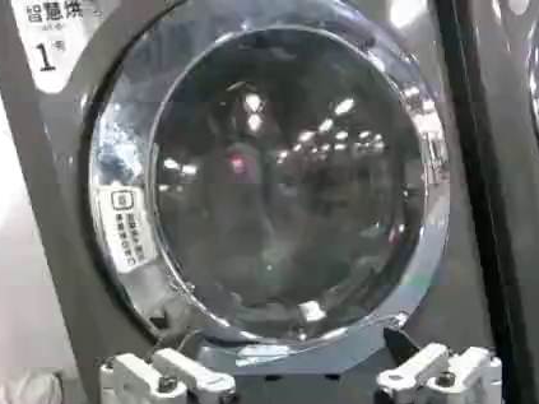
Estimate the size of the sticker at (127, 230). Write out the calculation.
Real span ≈ 10.3 cm
Opposite edges: (117, 187), (136, 267)
Span in the image = √((136 - 117)² + (267 - 187)²) = 82 px
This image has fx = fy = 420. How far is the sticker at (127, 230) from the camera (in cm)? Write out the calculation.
Distance from the camera = focal length × real span / span in the image = 420 × 10.3 / 82 = 52.8 cm
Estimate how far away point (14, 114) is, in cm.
52.3
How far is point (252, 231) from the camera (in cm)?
62.8
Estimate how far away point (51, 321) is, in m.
1.243
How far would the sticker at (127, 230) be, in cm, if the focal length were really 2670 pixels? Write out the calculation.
Distance from the camera = focal length × real span / span in the image = 2670 × 10.3 / 82 = 335.4 cm
